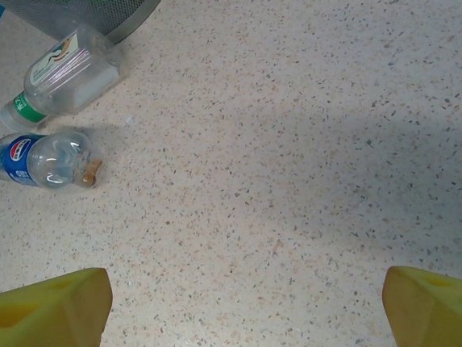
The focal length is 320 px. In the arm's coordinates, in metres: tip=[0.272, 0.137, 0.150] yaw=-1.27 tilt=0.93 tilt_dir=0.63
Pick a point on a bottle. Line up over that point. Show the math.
Bottle: pixel (80, 68)
Where the gripper would land: (328, 292)
Error right in the picture ≈ -0.230 m
Error up in the picture ≈ 0.228 m
Picture right, in the arm's axes = (cos(yaw), sin(yaw)) = (cos(-1.27), sin(-1.27)) = (0.296, -0.955)
Picture up, in the arm's axes = (-sin(yaw), cos(yaw)) = (0.955, 0.296)
Move = error right × picture right + error up × picture up = -0.230 × (0.296, -0.955) + 0.228 × (0.955, 0.296) = (0.150, 0.287) m
Goal = tip + move = (0.272, 0.137) + (0.150, 0.287) = (0.422, 0.424) m
Distance to move = √(0.150² + 0.287²) = 0.324 m
Lined up already (within 0.02 m)? 0.324 ≥ 0.02, so no
